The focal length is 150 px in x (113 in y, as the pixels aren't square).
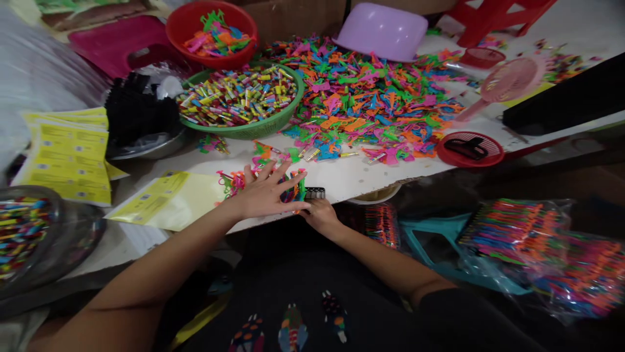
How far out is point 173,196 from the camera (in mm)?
428

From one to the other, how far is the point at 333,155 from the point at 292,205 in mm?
255

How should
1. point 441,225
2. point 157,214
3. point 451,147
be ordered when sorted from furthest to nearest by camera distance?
1. point 441,225
2. point 451,147
3. point 157,214

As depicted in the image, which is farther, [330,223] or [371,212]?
[371,212]

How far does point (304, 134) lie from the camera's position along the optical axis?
490 mm

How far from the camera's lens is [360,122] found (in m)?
0.444

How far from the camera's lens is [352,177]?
0.434m

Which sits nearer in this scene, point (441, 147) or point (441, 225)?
point (441, 147)

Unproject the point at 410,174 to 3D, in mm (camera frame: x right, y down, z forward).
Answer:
(291, -7, 427)

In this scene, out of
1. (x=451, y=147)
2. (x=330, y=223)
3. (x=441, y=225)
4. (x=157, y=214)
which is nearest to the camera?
(x=330, y=223)

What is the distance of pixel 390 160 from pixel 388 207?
0.331m

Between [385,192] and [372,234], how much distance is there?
0.784ft

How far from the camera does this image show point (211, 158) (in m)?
0.488

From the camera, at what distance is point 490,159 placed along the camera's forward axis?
408mm

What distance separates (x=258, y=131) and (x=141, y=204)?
15.69 inches

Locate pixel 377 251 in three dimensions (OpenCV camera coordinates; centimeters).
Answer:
(13.5, 18.6, 29.0)

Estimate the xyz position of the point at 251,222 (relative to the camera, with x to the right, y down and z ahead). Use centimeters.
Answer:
(-13.8, 15.7, 39.3)

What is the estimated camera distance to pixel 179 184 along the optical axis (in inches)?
17.87

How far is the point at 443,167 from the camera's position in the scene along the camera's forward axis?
428 mm

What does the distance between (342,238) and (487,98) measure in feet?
1.826

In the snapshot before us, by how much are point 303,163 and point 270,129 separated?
6.08 inches

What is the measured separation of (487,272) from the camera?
47.0 centimetres

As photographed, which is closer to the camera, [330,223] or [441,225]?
[330,223]
